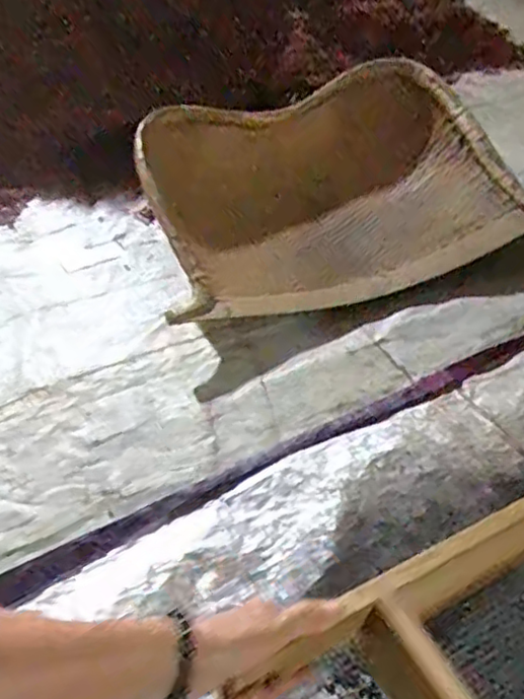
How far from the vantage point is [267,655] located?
454 mm

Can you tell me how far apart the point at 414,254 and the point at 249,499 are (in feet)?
1.95

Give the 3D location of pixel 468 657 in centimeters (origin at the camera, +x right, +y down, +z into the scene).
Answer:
(17.8, 26.4, 55.3)

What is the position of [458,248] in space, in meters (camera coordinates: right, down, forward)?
(0.346, -0.177, 1.174)

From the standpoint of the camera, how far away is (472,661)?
550 millimetres

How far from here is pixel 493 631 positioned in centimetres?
56.7

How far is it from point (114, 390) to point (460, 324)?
0.57 metres

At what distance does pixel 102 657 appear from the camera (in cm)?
40.4

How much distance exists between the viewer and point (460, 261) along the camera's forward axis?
1.17 metres

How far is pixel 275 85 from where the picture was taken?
1.26 metres

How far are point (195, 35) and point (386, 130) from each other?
506mm

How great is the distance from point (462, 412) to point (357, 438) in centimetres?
15.9

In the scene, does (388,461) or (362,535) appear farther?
(388,461)

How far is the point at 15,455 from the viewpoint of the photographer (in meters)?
0.90

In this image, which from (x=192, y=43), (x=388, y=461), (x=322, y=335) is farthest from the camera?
(x=322, y=335)

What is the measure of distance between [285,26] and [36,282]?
64.5 cm

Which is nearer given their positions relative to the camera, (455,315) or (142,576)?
(142,576)

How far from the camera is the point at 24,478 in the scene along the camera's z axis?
2.840 feet

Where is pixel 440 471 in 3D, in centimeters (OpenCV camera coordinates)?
(23.3, 15.9, 85.5)

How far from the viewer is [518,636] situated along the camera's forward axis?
0.57 meters

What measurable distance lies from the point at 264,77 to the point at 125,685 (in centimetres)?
105.8

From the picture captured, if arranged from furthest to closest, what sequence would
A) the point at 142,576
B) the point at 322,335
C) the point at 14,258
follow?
the point at 14,258 → the point at 322,335 → the point at 142,576

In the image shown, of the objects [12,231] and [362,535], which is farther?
[12,231]
